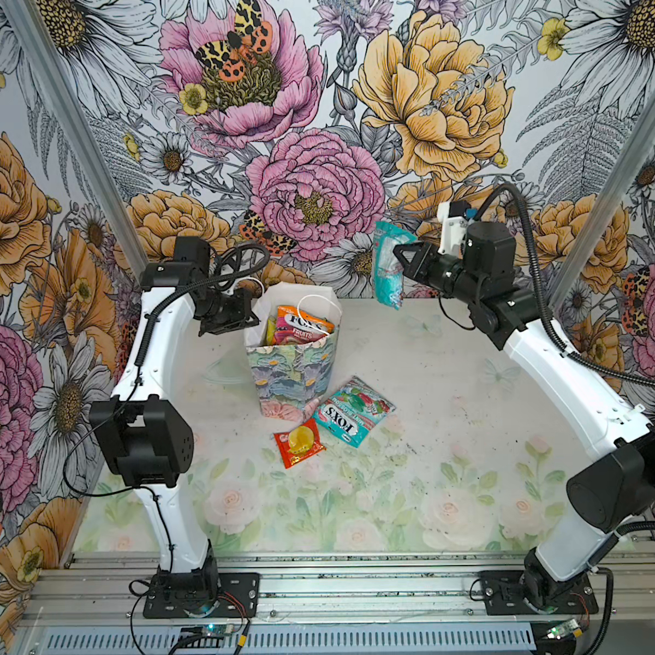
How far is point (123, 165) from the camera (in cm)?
95.3
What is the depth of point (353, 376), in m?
1.055
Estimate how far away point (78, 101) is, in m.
0.846
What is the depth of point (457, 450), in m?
0.940
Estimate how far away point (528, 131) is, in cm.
90.2
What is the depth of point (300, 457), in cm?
91.7
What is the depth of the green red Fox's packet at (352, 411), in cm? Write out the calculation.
Actual size ≈ 14.9 cm
Edges: (330, 433), (374, 389)
Size in pixels = √((374 − 330)² + (433 − 389)²) = 62 px
Focal length ≈ 410 px
Depth = focal length × actual size ÷ size in pixels = 410 × 14.9 ÷ 62 = 98.5 cm
